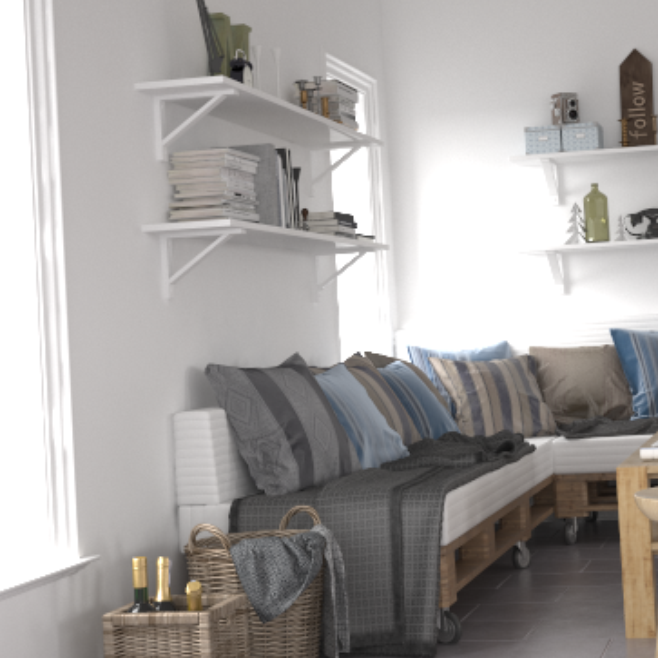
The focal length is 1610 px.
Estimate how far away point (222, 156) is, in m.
4.95
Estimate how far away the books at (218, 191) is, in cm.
495.3
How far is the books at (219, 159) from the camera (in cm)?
496.0
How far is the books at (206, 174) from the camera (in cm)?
496.2
